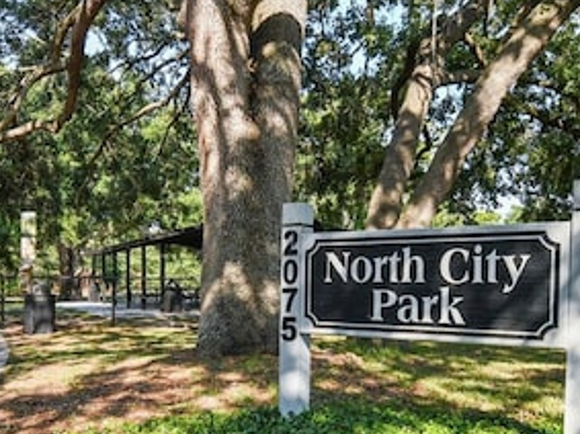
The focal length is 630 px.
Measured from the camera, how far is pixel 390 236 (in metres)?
4.41

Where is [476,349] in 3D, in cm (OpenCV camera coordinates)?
(305, 222, 1062)

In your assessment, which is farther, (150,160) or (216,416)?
(150,160)

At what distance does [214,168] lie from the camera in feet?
25.0

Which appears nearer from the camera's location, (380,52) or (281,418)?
(281,418)

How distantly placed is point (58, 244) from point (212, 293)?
33.3 m

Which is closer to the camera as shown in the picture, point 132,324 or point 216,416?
point 216,416

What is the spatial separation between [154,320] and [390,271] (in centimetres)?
1265

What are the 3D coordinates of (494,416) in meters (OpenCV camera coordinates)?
(1.64, 1.63, 5.14)

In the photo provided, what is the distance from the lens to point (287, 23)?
883 cm

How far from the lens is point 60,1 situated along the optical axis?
36.0 feet

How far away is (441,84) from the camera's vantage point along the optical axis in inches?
491

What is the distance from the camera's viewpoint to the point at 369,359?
837cm

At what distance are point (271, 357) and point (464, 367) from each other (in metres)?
2.74

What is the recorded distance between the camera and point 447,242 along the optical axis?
165 inches

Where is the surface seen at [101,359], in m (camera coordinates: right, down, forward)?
(-2.69, 2.03, 8.65)

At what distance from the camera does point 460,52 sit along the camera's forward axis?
560 inches

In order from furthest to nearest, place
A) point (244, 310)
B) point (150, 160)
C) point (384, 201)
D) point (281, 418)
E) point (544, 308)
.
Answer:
point (150, 160)
point (384, 201)
point (244, 310)
point (281, 418)
point (544, 308)

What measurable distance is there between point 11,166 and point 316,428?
13310 millimetres

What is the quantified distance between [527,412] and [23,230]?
476 inches

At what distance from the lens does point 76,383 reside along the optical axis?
6.74 meters

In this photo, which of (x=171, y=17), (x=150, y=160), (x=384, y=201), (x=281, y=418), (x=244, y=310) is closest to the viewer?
(x=281, y=418)

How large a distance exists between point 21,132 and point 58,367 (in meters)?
5.33
